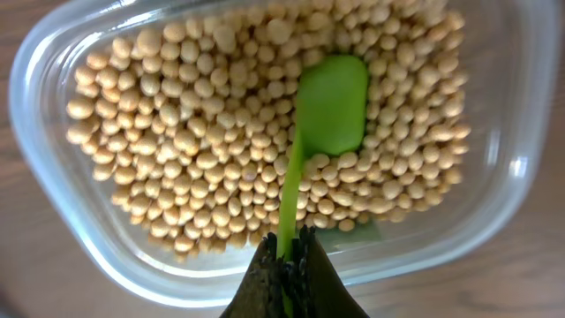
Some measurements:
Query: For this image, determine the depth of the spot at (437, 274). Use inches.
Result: 8.6 inches.
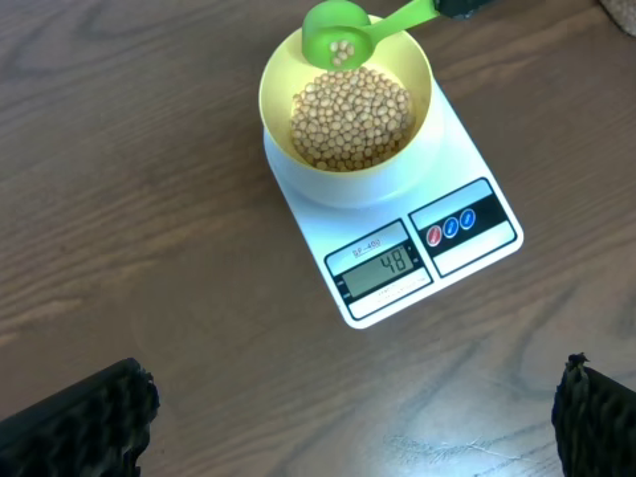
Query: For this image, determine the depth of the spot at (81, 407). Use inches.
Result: 3.1 inches.
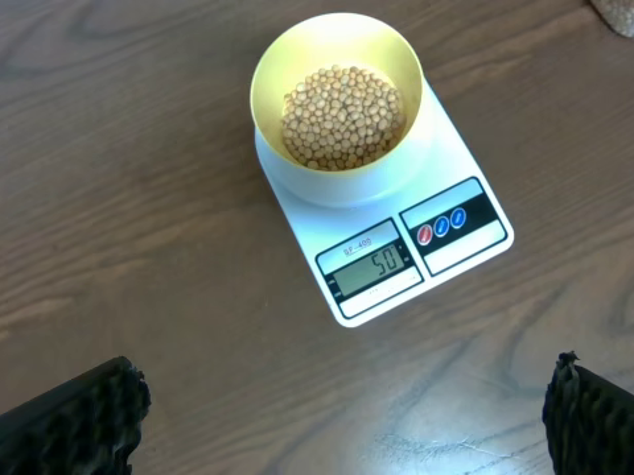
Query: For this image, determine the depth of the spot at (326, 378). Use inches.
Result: 13.0 inches.
